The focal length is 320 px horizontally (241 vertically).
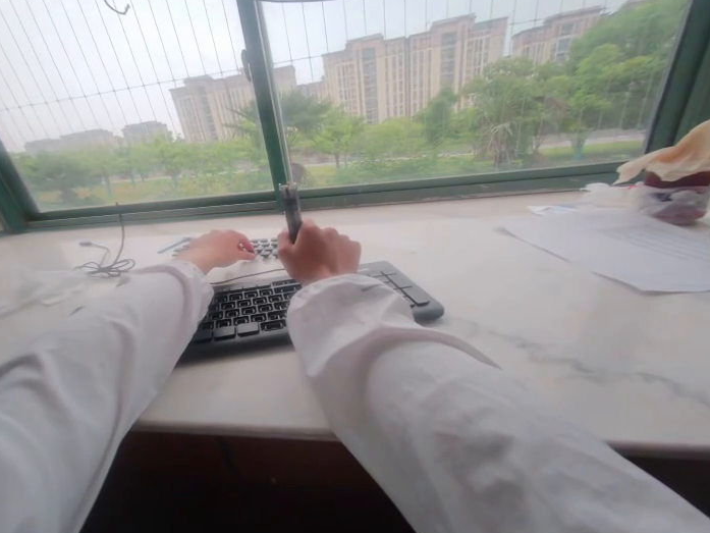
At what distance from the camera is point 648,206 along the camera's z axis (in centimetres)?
64.2

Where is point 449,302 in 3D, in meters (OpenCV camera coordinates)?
(0.098, 0.049, 0.385)

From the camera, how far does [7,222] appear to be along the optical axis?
836 millimetres

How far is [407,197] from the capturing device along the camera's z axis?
35.13 inches

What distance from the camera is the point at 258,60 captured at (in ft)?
2.037

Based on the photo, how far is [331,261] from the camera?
1.131ft

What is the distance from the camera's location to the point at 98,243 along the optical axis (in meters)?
0.703

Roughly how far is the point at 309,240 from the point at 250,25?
725mm

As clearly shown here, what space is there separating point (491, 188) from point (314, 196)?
45.5 cm

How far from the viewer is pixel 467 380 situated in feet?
0.693

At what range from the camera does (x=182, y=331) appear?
27.2 cm

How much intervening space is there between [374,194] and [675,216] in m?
0.550

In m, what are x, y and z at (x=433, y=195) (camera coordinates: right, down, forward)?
(0.206, -0.259, 0.893)

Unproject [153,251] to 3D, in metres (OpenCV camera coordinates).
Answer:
(-0.444, -0.042, 0.621)

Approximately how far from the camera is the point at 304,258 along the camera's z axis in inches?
13.63
